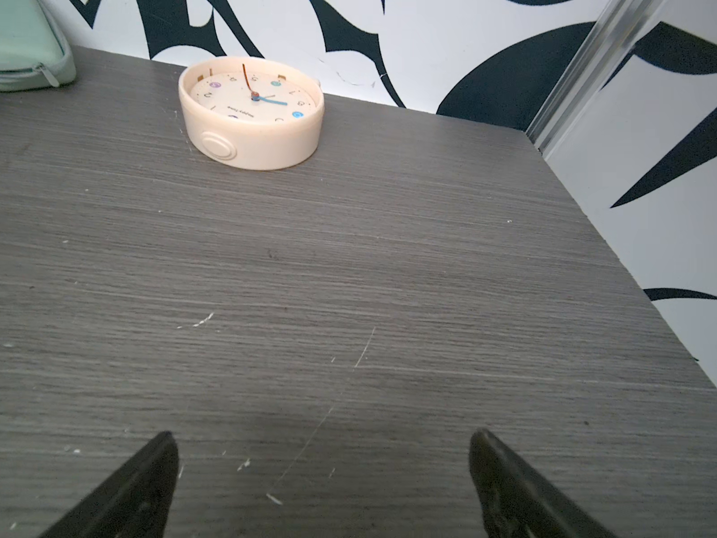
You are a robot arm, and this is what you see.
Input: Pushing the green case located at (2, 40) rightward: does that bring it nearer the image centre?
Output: yes
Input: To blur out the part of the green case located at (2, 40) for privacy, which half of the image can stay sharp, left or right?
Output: right
